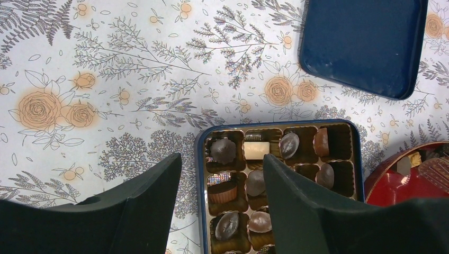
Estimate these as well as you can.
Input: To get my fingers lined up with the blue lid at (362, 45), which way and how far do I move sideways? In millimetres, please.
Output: Close to 200mm to the right.
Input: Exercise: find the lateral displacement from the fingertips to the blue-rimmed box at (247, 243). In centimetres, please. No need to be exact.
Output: 3cm to the right to line up with the blue-rimmed box at (247, 243).
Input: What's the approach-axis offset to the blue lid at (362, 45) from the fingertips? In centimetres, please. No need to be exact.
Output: Still 22cm.
